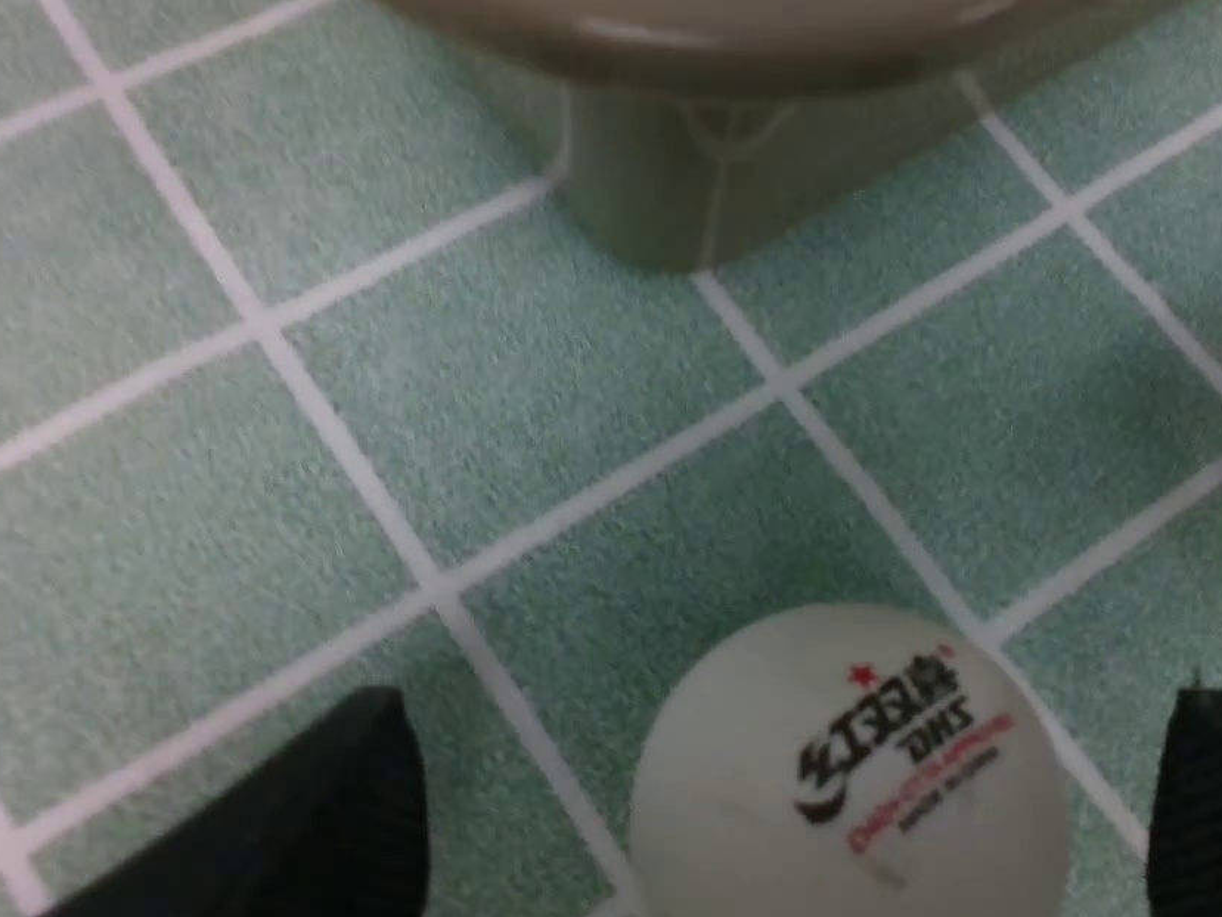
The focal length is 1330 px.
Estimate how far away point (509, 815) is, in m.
0.140
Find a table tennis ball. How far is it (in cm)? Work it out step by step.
Pixel: (847, 830)
Edges: (633, 787), (1066, 787)
Size in pixels = 1066 - 633 = 433 px
Real size: about 3.7 cm
Distance from the camera = focal length * real size / size in pixels = 1330 * 3.7 / 433 = 11.4 cm
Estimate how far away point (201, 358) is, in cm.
15.7
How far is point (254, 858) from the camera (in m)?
0.086
